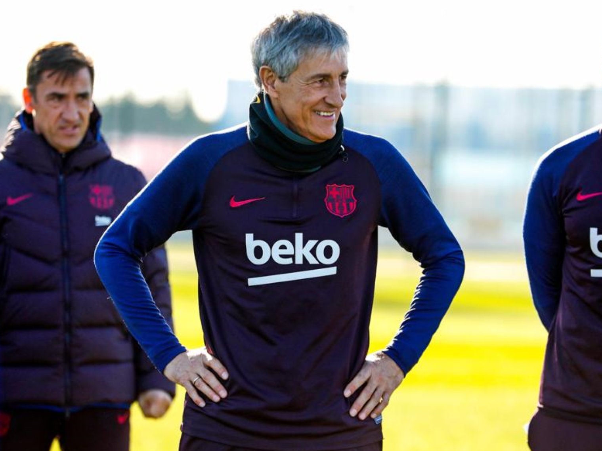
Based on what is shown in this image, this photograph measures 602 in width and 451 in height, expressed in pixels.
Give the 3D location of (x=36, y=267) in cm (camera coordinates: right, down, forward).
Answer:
(-101, 16, 950)

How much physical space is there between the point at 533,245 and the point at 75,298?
177cm

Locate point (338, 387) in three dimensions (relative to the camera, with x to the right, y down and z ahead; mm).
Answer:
(108, 466, 7176)

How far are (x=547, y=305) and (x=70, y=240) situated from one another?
1841 millimetres

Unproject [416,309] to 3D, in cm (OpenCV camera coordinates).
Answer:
(35, 25, 748)

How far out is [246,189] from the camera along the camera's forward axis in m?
7.35

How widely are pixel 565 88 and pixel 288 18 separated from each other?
176 ft

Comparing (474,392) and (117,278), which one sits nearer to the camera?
(117,278)

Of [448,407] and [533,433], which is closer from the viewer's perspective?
[533,433]

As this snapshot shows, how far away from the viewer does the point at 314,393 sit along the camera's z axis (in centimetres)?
713

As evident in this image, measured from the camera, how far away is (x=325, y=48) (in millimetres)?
7163

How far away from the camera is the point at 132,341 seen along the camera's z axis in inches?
395

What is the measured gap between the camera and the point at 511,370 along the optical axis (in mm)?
27650

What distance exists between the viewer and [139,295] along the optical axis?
743cm

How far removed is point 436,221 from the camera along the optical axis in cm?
751

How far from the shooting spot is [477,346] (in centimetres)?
3298

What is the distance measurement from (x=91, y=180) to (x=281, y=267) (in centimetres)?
277

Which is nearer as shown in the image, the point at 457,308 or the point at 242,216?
the point at 242,216

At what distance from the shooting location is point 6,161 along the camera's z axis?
9795mm

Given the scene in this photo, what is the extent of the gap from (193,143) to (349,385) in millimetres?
904

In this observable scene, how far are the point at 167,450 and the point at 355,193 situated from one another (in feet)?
29.8

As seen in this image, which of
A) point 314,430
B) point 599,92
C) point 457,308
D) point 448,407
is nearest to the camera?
point 314,430

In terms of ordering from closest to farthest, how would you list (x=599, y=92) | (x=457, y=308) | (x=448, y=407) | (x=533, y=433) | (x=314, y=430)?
(x=314, y=430)
(x=533, y=433)
(x=448, y=407)
(x=457, y=308)
(x=599, y=92)
